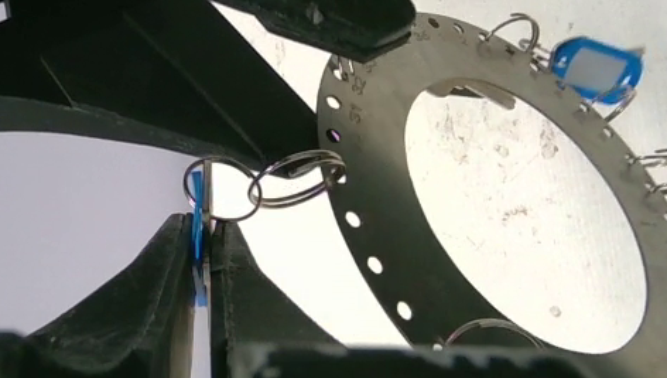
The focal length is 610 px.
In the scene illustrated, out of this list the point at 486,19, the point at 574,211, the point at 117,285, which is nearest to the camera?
the point at 117,285

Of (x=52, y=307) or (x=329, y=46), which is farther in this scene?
(x=52, y=307)

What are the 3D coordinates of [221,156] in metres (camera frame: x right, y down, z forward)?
(-0.027, -0.008, 0.145)

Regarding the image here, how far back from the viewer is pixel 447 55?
18.7 centimetres

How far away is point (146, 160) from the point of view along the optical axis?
0.766 metres

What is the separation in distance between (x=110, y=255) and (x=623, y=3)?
604mm

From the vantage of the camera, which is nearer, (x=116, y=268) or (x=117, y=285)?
(x=117, y=285)

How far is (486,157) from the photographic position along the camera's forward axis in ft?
1.364

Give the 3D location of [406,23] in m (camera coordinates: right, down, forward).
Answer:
(0.012, -0.029, 0.111)

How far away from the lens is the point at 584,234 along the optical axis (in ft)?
1.215

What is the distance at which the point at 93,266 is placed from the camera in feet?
2.346

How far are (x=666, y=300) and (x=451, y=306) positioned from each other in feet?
0.240

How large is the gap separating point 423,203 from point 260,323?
0.388 m

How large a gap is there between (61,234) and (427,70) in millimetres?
628

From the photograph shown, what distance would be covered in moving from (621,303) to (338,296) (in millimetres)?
253

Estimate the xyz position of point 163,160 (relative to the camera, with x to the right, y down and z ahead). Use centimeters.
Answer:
(-22.4, -3.7, 78.2)

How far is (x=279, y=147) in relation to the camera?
14.9 centimetres

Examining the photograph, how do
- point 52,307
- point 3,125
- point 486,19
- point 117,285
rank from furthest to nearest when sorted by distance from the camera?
point 52,307
point 486,19
point 3,125
point 117,285

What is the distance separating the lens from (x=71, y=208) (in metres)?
0.702

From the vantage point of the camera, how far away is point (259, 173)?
5.80 inches

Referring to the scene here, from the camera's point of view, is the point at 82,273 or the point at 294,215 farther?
the point at 82,273

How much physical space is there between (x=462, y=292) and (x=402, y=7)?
0.076 m

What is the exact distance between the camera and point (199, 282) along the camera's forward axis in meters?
0.127
